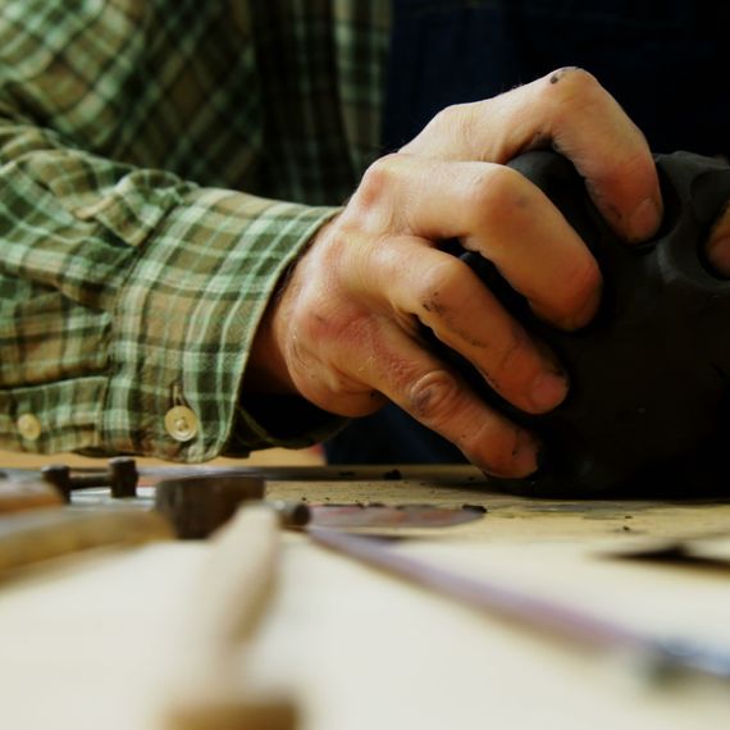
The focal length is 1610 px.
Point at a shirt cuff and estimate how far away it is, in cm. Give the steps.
Position in the image: (204, 329)
Edges: (170, 459), (240, 194)
Apparent size = √((240 - 170)² + (459 - 194)²) = 274 px
Physical size ≈ 9.0 cm
Depth = focal length · physical size / apparent size = 1610 · 9.0 / 274 = 52.9 cm
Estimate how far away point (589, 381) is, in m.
0.419
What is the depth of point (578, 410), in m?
0.425
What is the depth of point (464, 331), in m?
0.413
